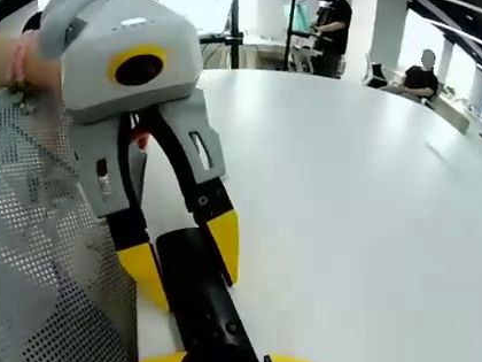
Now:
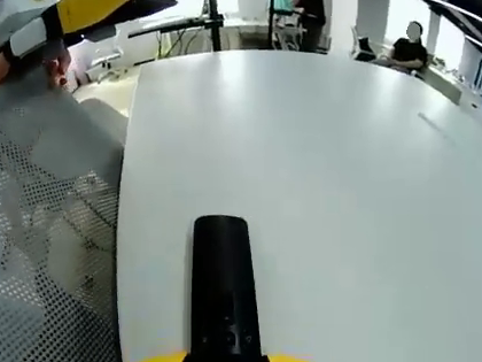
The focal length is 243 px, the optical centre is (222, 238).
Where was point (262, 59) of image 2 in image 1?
[277, 79]
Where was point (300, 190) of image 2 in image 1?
[306, 206]
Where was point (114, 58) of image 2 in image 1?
hidden
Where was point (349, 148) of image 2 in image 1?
[356, 171]
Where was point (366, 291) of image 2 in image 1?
[364, 304]
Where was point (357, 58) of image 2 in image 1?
[369, 83]
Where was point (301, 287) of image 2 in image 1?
[302, 296]
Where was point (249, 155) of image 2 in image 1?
[260, 171]
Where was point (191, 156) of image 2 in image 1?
hidden
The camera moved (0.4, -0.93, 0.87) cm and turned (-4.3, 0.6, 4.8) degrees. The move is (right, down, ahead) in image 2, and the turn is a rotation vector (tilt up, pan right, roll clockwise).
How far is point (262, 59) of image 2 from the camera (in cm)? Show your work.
In image 1: (277, 79)
Lens distortion: too large to triangulate
Estimated depth ≈ 50.5 cm
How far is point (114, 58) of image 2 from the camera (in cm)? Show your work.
In image 1: hidden, so can't triangulate
Estimated depth ≈ 283.3 cm
